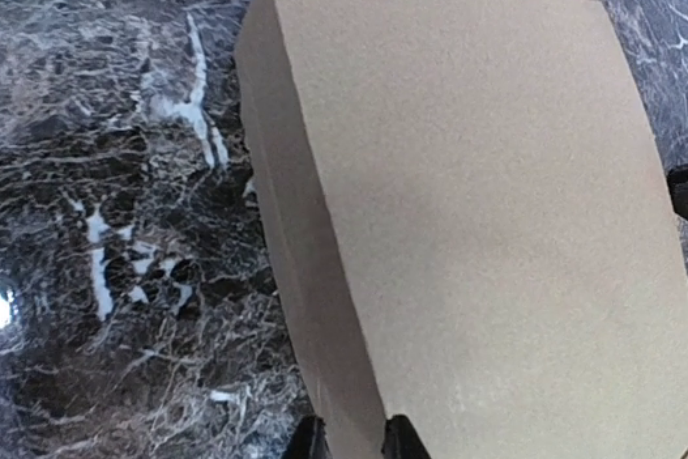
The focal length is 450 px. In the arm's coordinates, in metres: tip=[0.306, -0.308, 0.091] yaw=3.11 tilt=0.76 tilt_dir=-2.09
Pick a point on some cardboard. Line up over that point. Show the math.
Cardboard: at (461, 185)
Going straight down, the gripper lands at: (278, 382)
Offset right in the picture ≈ 0.041 m
Offset up in the picture ≈ 0.065 m
Picture right, in the arm's axes = (cos(yaw), sin(yaw)) = (cos(3.11), sin(3.11)) = (-1.000, 0.032)
Picture up, in the arm's axes = (-sin(yaw), cos(yaw)) = (-0.032, -1.000)
Move = offset right * picture right + offset up * picture up = 0.041 * (-1.000, 0.032) + 0.065 * (-0.032, -1.000) = (-0.043, -0.064) m
New position = tip + move = (0.306, -0.308) + (-0.043, -0.064) = (0.263, -0.372) m
Distance to move = sqrt((-0.043)^2 + (-0.064)^2) = 0.077 m
Lined up before the move (within 0.02 m)? 0.077 >= 0.02, so no
